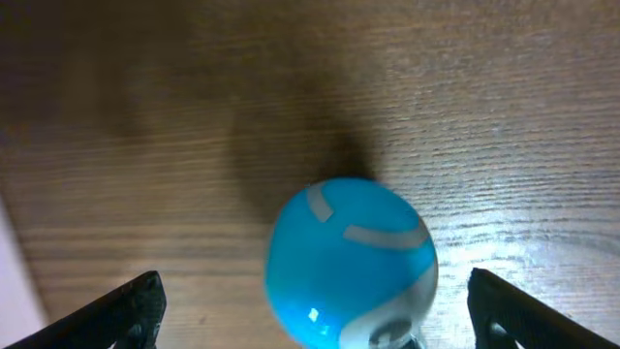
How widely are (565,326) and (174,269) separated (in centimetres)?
15.0

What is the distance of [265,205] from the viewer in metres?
0.143

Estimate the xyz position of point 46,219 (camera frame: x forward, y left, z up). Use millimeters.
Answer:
(151, 127, -22)

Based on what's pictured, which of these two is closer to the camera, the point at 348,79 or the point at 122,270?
the point at 348,79

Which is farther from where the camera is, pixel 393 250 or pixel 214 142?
pixel 214 142

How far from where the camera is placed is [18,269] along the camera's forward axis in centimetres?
15.7

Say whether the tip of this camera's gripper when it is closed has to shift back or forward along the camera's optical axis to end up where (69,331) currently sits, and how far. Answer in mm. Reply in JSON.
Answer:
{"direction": "back", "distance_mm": 32}

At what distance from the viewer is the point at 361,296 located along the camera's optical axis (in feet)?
0.277

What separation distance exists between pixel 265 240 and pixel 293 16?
0.097 metres

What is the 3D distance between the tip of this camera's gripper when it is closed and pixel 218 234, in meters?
0.068

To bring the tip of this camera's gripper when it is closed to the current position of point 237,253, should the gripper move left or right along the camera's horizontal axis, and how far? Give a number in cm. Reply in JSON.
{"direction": "left", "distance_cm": 3.3}

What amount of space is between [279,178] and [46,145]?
0.351 feet

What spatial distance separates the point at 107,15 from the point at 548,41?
173mm

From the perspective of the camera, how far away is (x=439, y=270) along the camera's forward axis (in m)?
0.148

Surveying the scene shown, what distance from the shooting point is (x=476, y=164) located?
0.436 ft

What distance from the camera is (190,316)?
16.2 cm

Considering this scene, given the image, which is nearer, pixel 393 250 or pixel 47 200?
pixel 393 250

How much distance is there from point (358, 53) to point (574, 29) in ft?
0.265

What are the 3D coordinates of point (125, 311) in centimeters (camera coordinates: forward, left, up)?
(7.8, 4.6, -3.5)

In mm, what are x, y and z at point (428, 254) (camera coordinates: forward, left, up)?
(94, -36, -24)

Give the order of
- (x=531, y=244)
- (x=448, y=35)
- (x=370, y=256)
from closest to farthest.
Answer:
(x=370, y=256) → (x=448, y=35) → (x=531, y=244)

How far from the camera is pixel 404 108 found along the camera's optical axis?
0.128m

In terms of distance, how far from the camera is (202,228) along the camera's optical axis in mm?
148

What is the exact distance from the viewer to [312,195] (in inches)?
3.98

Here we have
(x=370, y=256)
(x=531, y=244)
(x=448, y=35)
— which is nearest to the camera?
(x=370, y=256)

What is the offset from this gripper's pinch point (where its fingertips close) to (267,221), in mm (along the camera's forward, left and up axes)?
(50, 18, 13)

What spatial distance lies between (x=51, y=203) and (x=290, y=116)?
0.401 ft
